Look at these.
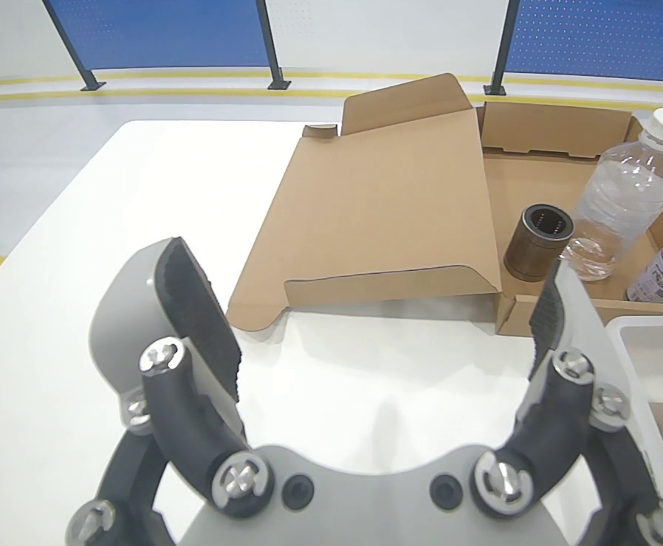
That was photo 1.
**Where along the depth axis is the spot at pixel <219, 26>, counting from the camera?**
222.5 cm

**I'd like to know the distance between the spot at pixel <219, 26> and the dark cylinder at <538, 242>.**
265.8 cm

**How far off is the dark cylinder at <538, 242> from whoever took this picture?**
31.3 cm

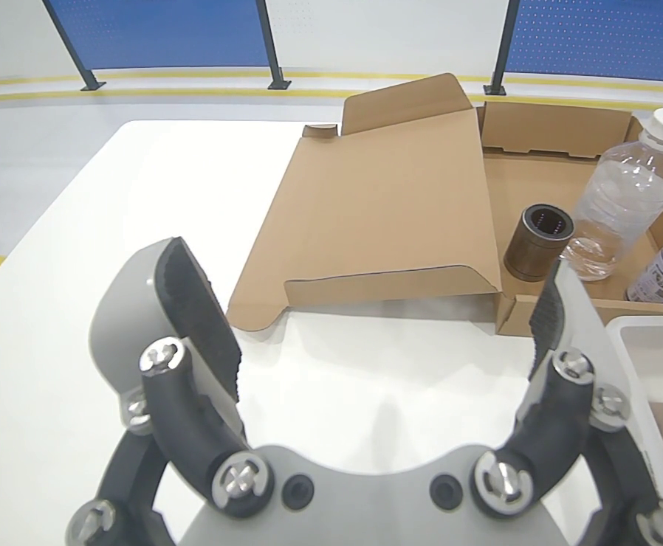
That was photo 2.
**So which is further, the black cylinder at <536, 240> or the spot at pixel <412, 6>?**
the spot at pixel <412, 6>

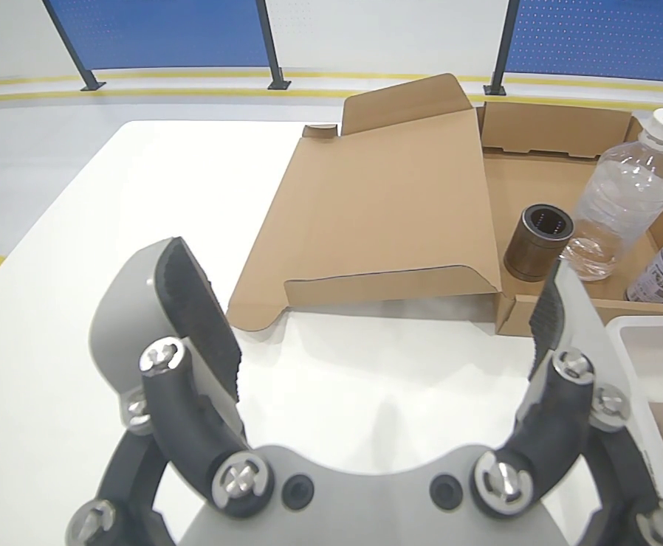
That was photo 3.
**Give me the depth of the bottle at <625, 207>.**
26.7 cm

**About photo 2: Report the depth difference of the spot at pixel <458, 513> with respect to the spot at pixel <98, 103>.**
-247.7 cm

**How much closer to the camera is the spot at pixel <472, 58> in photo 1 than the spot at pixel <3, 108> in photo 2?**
59.9 cm

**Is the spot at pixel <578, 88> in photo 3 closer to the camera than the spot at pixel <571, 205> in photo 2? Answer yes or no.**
no

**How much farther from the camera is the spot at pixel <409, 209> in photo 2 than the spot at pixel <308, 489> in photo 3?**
31.6 cm

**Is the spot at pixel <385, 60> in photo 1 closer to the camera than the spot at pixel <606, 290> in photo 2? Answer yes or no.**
no

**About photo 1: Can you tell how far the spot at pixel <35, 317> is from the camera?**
41.2 cm

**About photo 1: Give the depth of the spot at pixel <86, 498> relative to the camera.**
30.1 cm

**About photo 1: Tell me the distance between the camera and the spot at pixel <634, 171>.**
25.0 cm

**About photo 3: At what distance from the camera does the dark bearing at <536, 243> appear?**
31.5 cm

